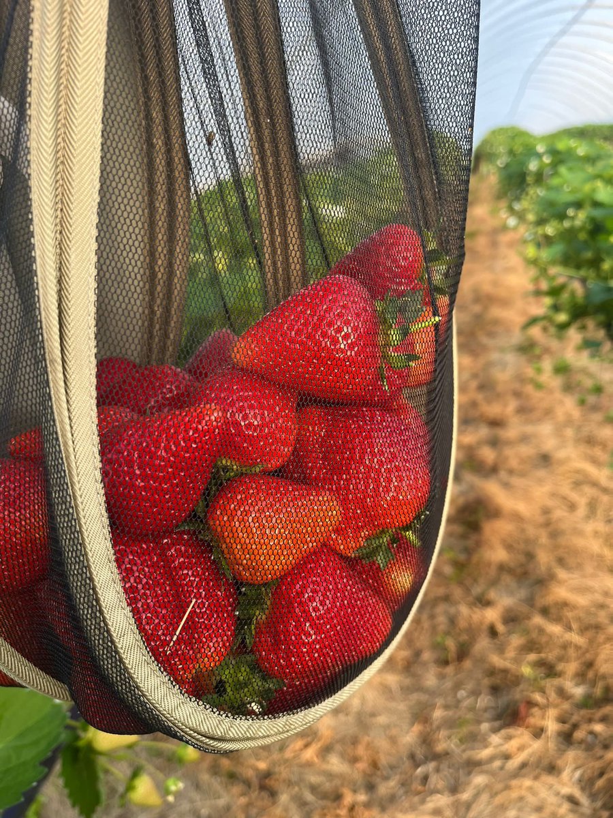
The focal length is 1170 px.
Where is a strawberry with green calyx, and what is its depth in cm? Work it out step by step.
Position in the image: (319, 343)
Endpoints: (232, 354), (381, 332)
Apparent size = √((381 − 232)² + (354 − 332)²) = 151 px
Real size ≈ 4.3 cm
Depth = focal length × real size ÷ apparent size = 1170 × 4.3 ÷ 151 = 33.3 cm
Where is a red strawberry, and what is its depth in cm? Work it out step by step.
Position in the image: (319, 625)
Endpoints: (273, 707), (353, 572)
Apparent size = √((353 − 273)² + (707 − 572)²) = 157 px
Real size ≈ 4.6 cm
Depth = focal length × real size ÷ apparent size = 1170 × 4.6 ÷ 157 = 34.3 cm
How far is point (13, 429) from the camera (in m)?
0.311
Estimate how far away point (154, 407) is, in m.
0.330
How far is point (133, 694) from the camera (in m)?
0.290
